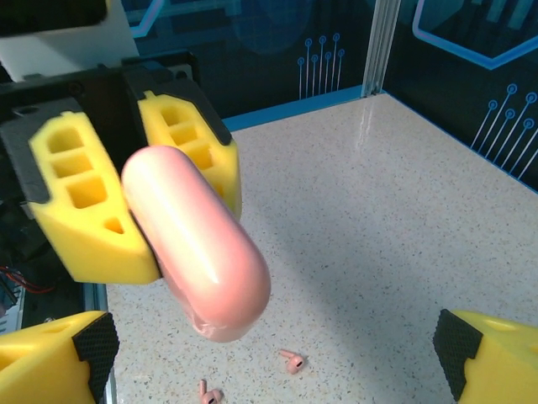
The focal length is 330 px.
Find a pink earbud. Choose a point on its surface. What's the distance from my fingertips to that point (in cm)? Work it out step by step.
Where the fingertips would meet: at (275, 327), depth ≈ 9.3 cm
Pink earbud: at (296, 362), depth ≈ 36.6 cm
Forward = object depth - fingertip depth = 36.6 - 9.3 = 27.3 cm
Right of the fingertips ≈ 2.8 cm
Down from the fingertips ≈ 14.1 cm
Total distance = √(forward² + right² + down²) = √(27.3² + 2.8² + 14.1²) = 30.9 cm
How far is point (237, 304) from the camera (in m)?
0.080
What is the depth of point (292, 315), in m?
0.420
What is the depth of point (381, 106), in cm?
78.8
